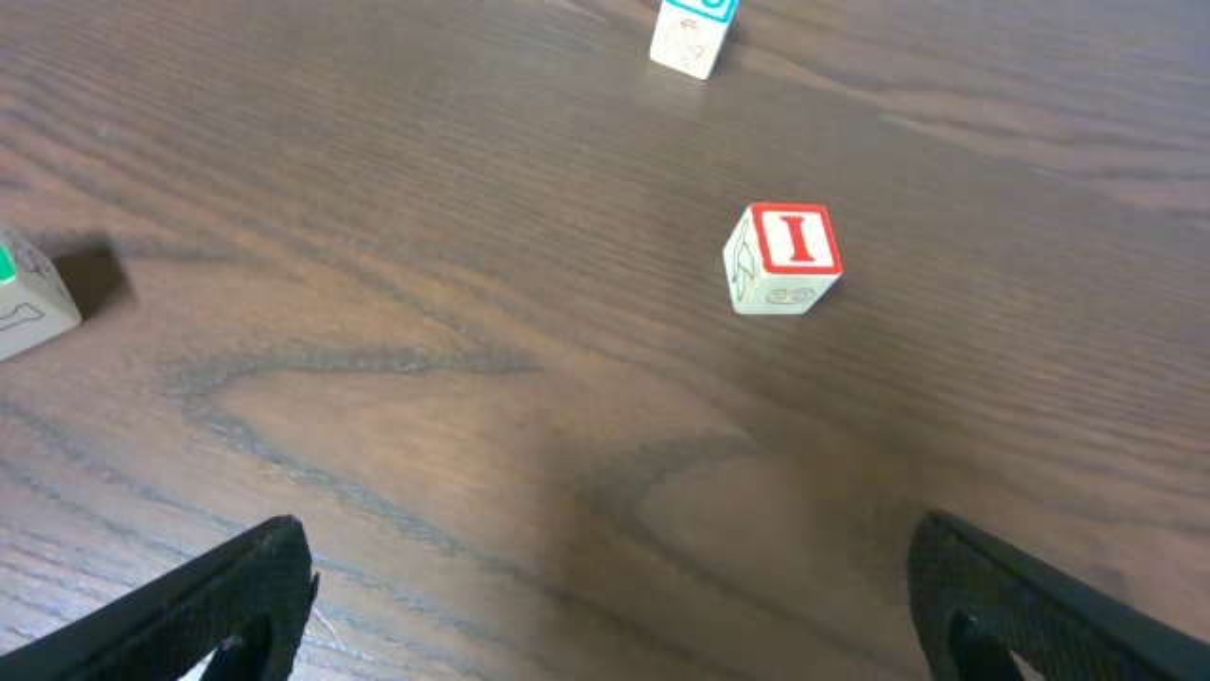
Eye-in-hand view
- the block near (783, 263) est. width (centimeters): 4.2
